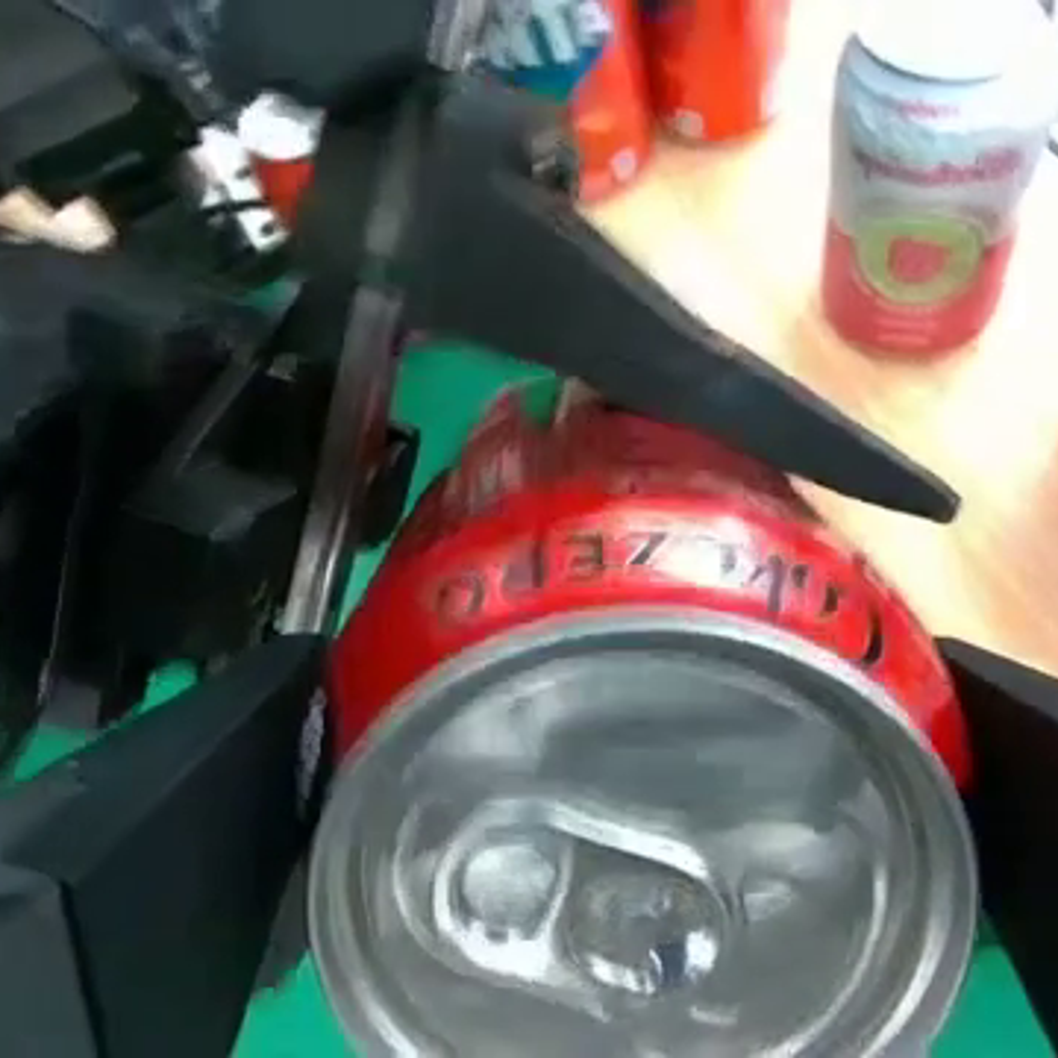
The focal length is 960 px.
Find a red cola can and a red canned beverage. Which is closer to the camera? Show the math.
Red cola can: pixel (645, 692), depth ~ 7.3 cm
Red canned beverage: pixel (715, 63), depth ~ 38.7 cm
Depths: 7.3 < 38.7
Closer: red cola can
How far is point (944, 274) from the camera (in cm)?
30.9
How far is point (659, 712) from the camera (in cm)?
7.4
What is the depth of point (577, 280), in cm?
11.4
